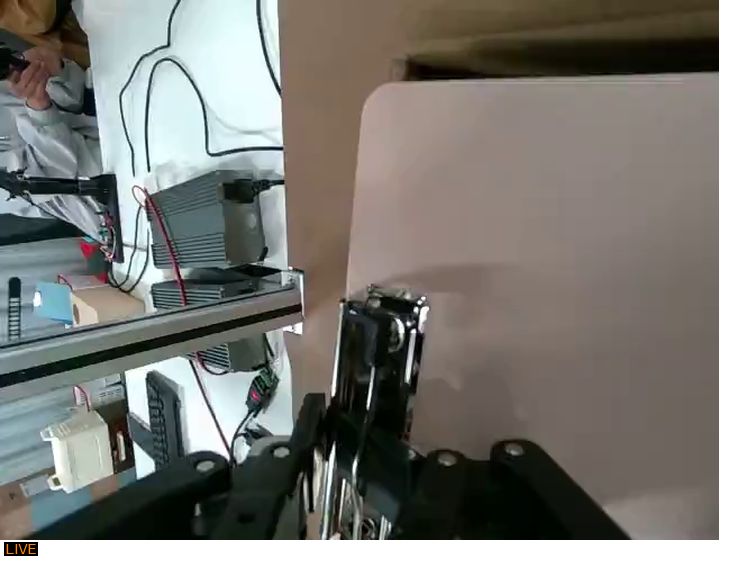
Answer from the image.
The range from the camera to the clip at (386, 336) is 12.3 cm.
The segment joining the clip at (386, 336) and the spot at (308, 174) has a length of 39.9 cm.
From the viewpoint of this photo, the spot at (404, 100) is 12.9 cm away.
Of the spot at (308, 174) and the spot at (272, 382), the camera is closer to the spot at (308, 174).
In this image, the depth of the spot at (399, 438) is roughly 12.4 cm.
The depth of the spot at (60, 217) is 152.7 cm.
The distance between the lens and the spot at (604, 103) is 10.9 cm.
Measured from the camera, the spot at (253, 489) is 8.9 cm away.
